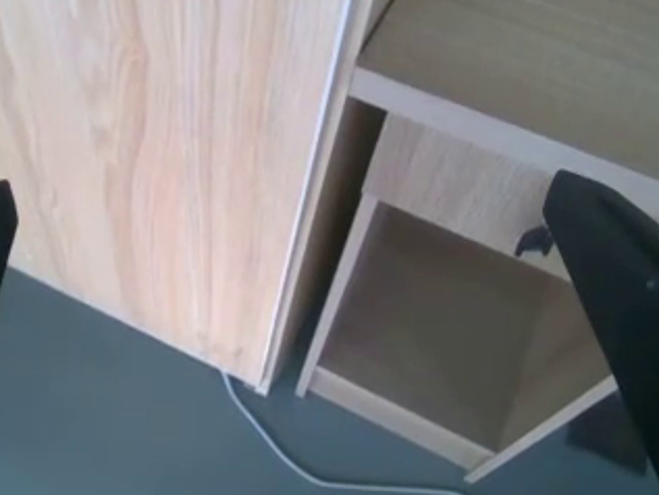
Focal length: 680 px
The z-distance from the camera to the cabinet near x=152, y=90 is 20.5 in.
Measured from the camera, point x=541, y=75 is 18.6 in away.
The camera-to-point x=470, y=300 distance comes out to 40.4 in.
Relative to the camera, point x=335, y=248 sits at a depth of 30.0 in.
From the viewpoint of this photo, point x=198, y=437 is 38.5 in away.
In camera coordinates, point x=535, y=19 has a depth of 19.7 in.
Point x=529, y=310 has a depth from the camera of 40.8 in.
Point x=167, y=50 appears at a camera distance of 19.0 in.
